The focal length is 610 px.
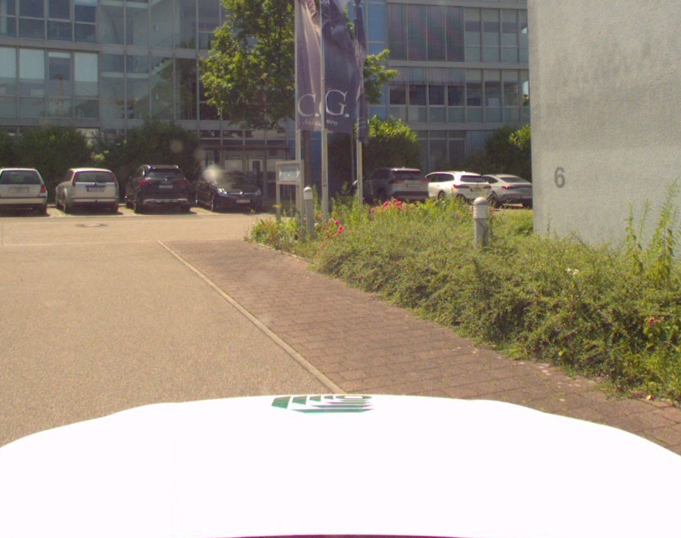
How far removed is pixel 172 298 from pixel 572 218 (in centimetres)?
774

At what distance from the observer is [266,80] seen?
86.1ft

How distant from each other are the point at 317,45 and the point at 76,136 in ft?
51.4

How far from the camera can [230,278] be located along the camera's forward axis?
849 cm

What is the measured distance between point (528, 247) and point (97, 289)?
17.1ft

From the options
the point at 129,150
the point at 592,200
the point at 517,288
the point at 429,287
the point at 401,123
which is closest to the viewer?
the point at 517,288

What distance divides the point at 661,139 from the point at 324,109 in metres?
5.83

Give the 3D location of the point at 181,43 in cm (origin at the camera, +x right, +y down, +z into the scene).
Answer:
(-889, -1229, 3221)

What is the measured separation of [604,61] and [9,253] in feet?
35.9

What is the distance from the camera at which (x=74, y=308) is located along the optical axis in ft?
22.0

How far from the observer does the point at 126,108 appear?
28.8 metres

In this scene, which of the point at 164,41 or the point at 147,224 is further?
the point at 164,41

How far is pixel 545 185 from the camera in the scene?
12.0 meters

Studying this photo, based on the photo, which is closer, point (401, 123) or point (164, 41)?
point (164, 41)

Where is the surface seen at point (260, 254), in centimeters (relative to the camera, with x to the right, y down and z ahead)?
(-145, -28, 1097)

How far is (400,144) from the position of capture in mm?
29894

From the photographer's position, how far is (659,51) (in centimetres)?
931

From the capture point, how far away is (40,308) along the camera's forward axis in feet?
22.1

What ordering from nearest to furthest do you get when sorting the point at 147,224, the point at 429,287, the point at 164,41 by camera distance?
1. the point at 429,287
2. the point at 147,224
3. the point at 164,41

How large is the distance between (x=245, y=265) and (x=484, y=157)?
85.1 ft

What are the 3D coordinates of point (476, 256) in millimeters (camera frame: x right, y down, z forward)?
(1334, -141, 6214)

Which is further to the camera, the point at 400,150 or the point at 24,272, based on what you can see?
the point at 400,150

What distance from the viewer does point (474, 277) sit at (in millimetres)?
6111
